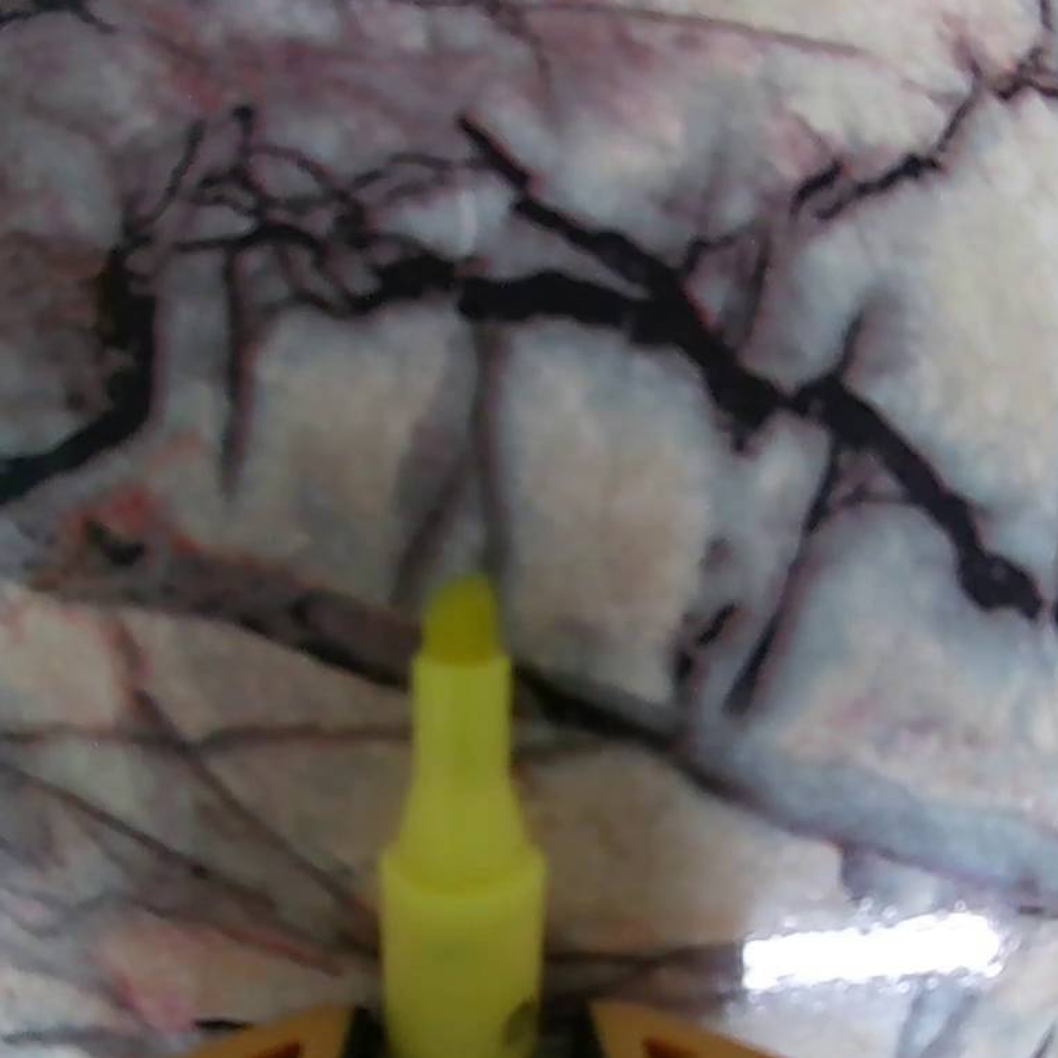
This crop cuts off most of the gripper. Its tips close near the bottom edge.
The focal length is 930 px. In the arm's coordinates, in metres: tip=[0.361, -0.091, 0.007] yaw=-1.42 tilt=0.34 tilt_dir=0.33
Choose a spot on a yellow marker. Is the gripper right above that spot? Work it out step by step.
Yellow marker: pixel (459, 868)
Where the gripper would land: (426, 1008)
Error right in the picture ≈ 0.004 m
Error up in the picture ≈ 0.024 m
Picture right, in the arm's axes = (cos(yaw), sin(yaw)) = (cos(-1.42), sin(-1.42)) = (0.150, -0.989)
Picture up, in the arm's axes = (-sin(yaw), cos(yaw)) = (0.989, 0.150)
Move = error right × picture right + error up × picture up = 0.004 × (0.150, -0.989) + 0.024 × (0.989, 0.150) = (0.024, 0.000) m
Goal = tip + move = (0.361, -0.091) + (0.024, 0.000) = (0.385, -0.091) m
Distance to move = √(0.024² + 0.000²) = 0.024 m
Lined up (within 0.02 m)? 0.024 ≥ 0.02, so no
